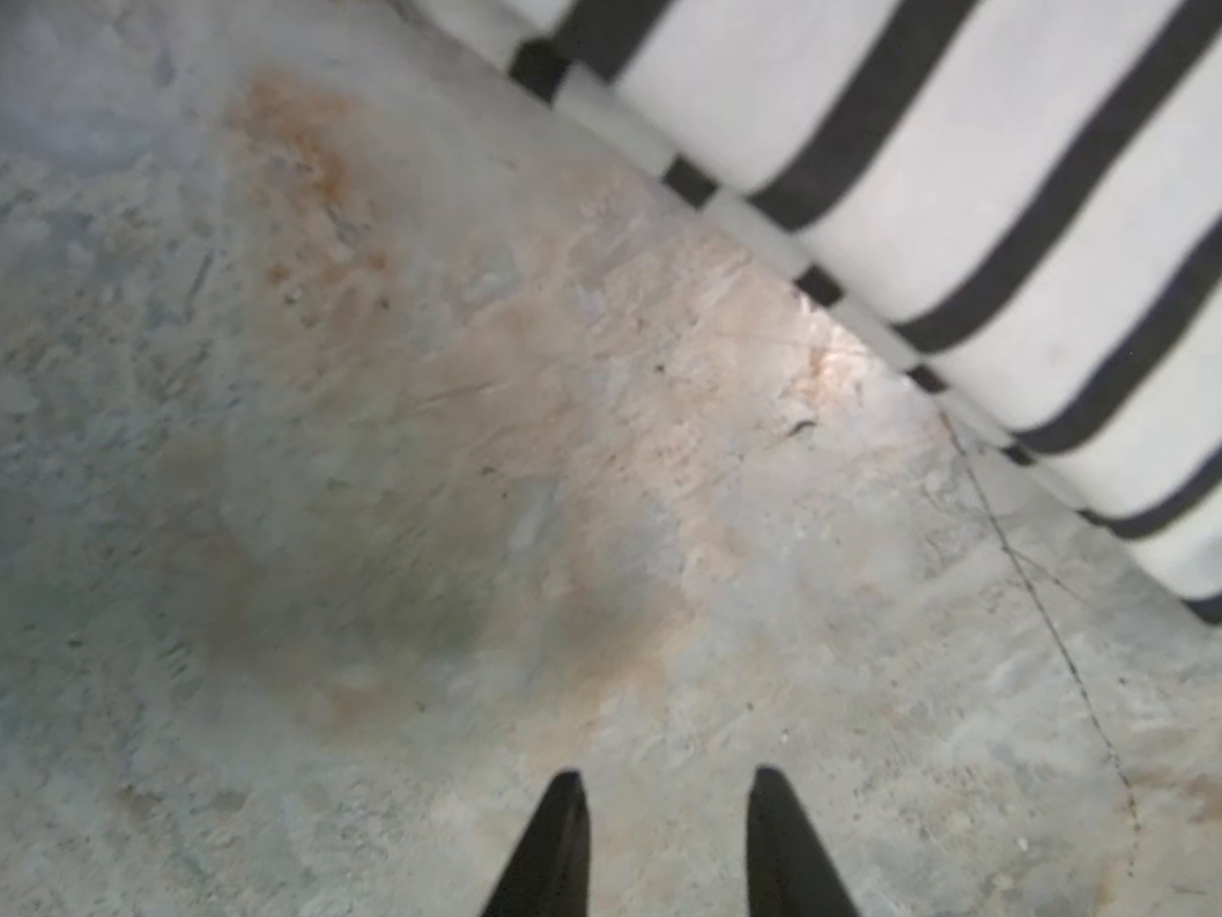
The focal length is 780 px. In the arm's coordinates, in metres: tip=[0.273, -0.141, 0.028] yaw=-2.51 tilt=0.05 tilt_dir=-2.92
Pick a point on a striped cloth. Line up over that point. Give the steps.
Striped cloth: at (1184, 14)
Where the gripper would land: (651, 648)
Error right in the image ~ 0.046 m
Error up in the image ~ 0.083 m
Image right, in the arm's axes = (cos(yaw), sin(yaw)) = (cos(-2.51), sin(-2.51)) = (-0.807, -0.590)
Image up, in the arm's axes = (-sin(yaw), cos(yaw)) = (0.590, -0.807)
Move = error right * image right + error up * image up = 0.046 * (-0.807, -0.590) + 0.083 * (0.590, -0.807) = (0.012, -0.094) m
Goal = tip + move = (0.273, -0.141) + (0.012, -0.094) = (0.285, -0.235) m
Length of the move = sqrt(0.012**2 + (-0.094)**2) = 0.095 m
Lined up to begin with (within 0.02 m)? 0.095 >= 0.02, so no
